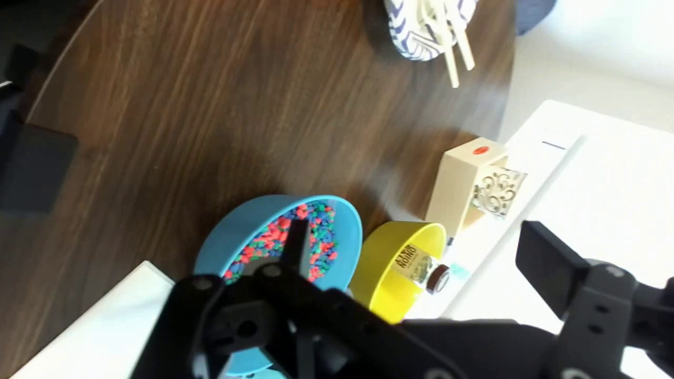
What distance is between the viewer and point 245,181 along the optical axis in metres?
0.334

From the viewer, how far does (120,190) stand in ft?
0.849

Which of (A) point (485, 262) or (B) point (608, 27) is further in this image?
(B) point (608, 27)

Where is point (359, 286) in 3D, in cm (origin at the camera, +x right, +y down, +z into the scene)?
(2.6, 12.4, 50.4)

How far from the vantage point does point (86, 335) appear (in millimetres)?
286

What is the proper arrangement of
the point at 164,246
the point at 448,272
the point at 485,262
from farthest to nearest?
the point at 485,262, the point at 448,272, the point at 164,246

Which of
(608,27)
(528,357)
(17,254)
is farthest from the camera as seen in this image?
(608,27)

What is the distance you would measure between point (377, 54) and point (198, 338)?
0.351 m

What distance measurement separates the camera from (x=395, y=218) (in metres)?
0.580

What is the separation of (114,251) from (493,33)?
1.754 ft

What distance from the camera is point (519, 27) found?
146.3 cm

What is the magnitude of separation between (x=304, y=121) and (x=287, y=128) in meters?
0.020

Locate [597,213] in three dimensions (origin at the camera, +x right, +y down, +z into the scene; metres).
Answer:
(0.828, 0.072, 1.241)

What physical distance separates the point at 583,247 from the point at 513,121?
0.608 meters

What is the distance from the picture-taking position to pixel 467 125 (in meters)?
0.621

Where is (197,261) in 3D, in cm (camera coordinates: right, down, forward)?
(-11.7, 5.8, 31.9)

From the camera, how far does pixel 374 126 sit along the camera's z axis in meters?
0.436

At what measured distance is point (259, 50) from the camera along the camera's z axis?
0.948 feet

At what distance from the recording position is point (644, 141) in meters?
1.356

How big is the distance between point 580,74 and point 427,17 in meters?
1.598

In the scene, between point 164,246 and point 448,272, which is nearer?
point 164,246

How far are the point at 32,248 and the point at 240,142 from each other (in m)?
0.152

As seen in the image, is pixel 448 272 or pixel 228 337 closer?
pixel 228 337
